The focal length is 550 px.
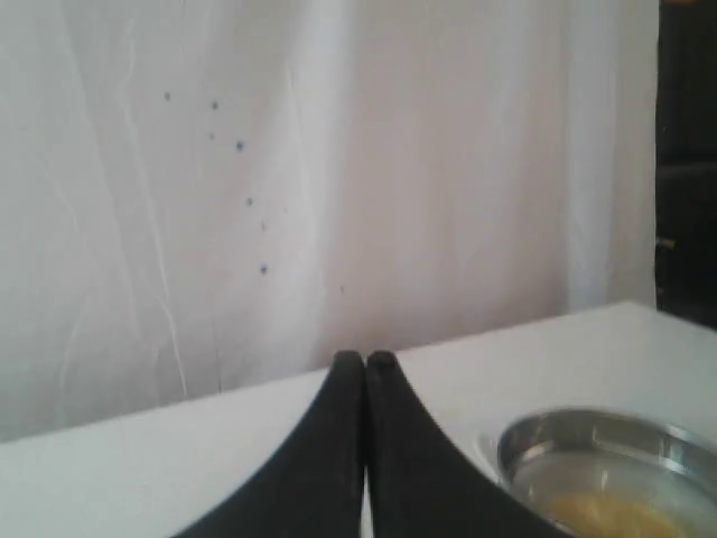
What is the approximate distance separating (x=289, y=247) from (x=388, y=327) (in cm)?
21.3

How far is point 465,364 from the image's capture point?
773 mm

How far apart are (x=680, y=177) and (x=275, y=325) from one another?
1.441 meters

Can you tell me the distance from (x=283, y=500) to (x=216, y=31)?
720 millimetres

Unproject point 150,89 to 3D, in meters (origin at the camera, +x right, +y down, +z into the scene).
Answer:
(-0.255, -0.192, 0.686)

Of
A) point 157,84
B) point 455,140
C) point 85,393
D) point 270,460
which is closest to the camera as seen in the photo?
point 270,460

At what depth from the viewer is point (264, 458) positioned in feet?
1.901

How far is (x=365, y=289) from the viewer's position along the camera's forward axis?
85.1 centimetres

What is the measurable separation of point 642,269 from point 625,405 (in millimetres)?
478

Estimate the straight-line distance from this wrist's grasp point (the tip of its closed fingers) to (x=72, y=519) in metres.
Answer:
0.513

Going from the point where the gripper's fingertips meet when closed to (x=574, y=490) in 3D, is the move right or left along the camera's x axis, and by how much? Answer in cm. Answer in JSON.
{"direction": "right", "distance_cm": 19.4}

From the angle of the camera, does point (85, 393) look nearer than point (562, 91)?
Yes

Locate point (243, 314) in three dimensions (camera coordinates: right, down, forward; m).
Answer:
(-0.163, 0.100, 0.792)

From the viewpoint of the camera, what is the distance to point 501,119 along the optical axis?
2.883 ft

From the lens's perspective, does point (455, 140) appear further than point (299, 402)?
Yes

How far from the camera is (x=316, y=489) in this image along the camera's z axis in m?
0.069

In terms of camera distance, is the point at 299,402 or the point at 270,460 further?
the point at 299,402

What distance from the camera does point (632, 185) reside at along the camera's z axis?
1008 mm

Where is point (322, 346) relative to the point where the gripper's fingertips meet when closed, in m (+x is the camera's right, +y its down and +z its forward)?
(-0.056, 0.125, 0.725)

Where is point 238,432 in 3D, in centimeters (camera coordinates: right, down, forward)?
(-13.6, 21.4, 63.3)

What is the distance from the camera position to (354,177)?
0.807m

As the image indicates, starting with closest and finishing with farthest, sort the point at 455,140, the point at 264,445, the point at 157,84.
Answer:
the point at 264,445 → the point at 157,84 → the point at 455,140

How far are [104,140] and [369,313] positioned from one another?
442 mm

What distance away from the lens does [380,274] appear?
33.69 inches

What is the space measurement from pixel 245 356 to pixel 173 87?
0.383 meters

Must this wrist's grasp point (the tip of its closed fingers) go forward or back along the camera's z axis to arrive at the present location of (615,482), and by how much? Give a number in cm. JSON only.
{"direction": "forward", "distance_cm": 39.2}

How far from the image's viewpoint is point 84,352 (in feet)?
2.387
